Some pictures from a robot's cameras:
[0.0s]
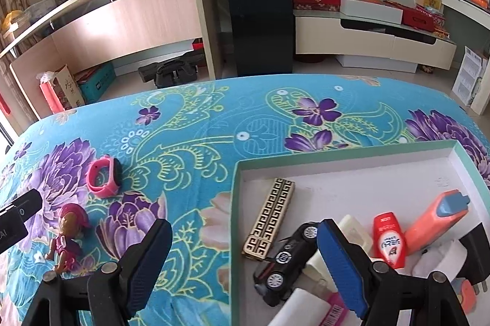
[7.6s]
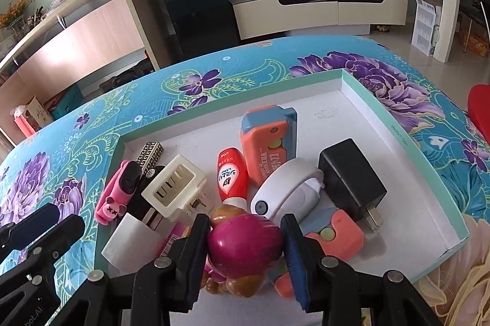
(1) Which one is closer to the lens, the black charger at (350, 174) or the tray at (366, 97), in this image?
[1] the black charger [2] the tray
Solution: 1
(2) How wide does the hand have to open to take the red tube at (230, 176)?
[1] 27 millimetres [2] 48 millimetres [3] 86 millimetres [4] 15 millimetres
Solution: 1
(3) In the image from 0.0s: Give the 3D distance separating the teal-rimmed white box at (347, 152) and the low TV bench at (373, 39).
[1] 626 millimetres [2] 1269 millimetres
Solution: 2
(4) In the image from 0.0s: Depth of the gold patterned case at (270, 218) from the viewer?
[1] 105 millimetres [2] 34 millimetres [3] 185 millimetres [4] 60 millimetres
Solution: 3
